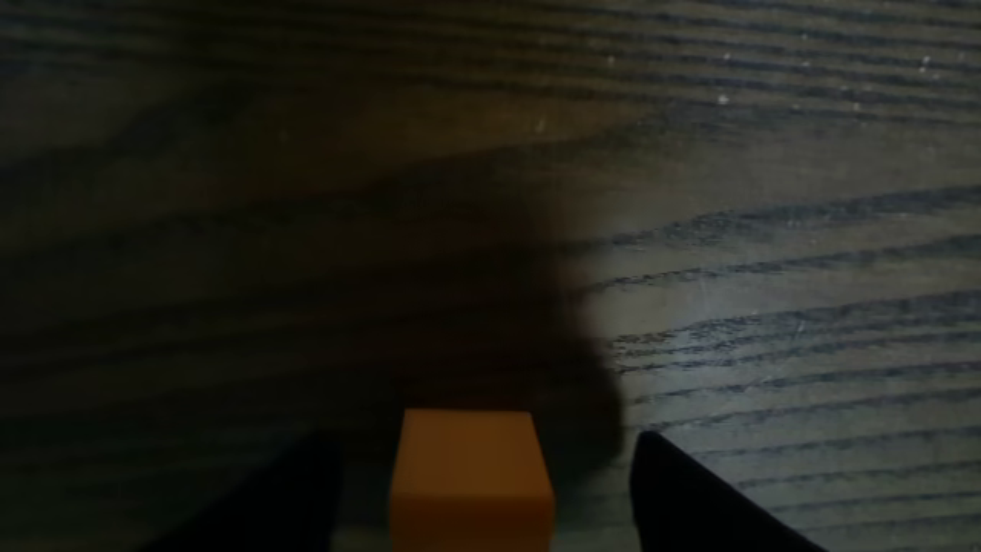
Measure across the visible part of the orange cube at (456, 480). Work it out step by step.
True size ≈ 2.5 cm
Opposite edges: (393, 480), (547, 480)
Size in the image = 547 - 393 = 154 px
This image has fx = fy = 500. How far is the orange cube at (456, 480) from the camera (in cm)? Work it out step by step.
Distance from the camera = focal length × true size / size in the image = 500 × 2.5 / 154 = 8.1 cm
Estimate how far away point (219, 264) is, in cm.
9.1
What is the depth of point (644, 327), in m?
0.098
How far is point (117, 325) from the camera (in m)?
0.093
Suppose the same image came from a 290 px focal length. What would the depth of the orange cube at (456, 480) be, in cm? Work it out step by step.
Distance from the camera = focal length × true size / size in the image = 290 × 2.5 / 154 = 4.7 cm
